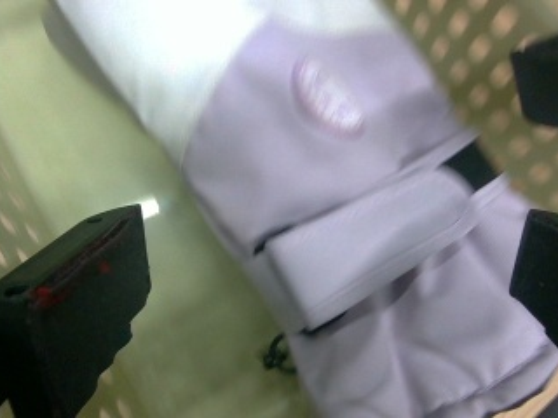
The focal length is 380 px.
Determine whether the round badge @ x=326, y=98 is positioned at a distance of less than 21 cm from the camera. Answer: Yes
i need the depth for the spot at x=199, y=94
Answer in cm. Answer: 11.3
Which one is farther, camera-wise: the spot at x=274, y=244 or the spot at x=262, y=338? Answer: spot at x=262, y=338
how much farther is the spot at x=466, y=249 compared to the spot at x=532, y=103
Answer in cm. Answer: 3.6
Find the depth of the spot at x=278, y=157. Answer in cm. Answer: 11.1
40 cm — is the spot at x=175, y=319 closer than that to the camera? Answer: Yes
